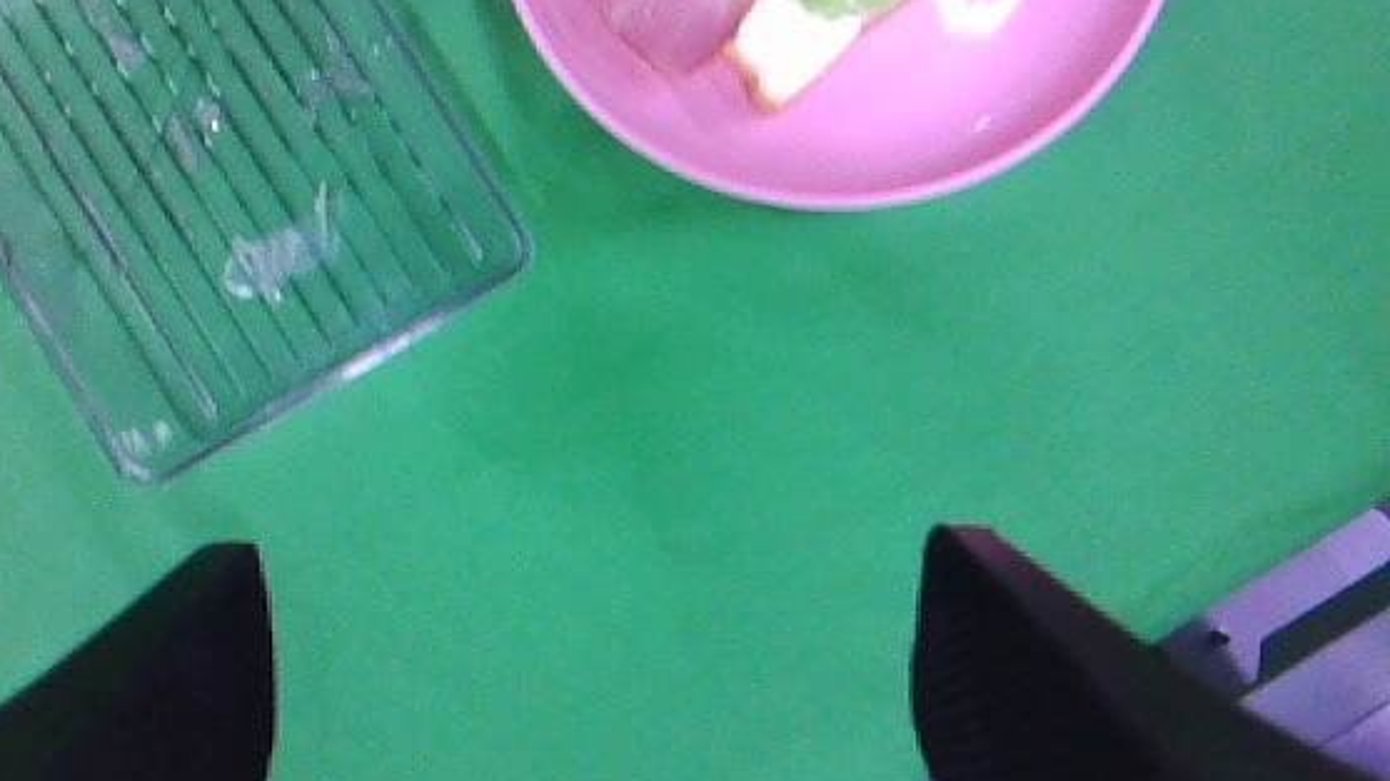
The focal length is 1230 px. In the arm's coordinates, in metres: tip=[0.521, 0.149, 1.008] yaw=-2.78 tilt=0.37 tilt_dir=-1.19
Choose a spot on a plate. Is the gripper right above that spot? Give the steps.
Plate: pixel (1016, 41)
Where the gripper would land: (571, 398)
Gap right in the image ≈ 0.139 m
Gap up in the image ≈ 0.117 m
Image right, in the arm's axes = (cos(yaw), sin(yaw)) = (cos(-2.78), sin(-2.78)) = (-0.935, -0.354)
Image up, in the arm's axes = (-sin(yaw), cos(yaw)) = (0.354, -0.935)
Move = gap right * image right + gap up * image up = 0.139 * (-0.935, -0.354) + 0.117 * (0.354, -0.935) = (-0.089, -0.159) m
Goal = tip + move = (0.521, 0.149) + (-0.089, -0.159) = (0.432, -0.010) m
Length of the move = sqrt((-0.089)^2 + (-0.159)^2) = 0.182 m
Lined up (within 0.02 m)? 0.182 >= 0.02, so no
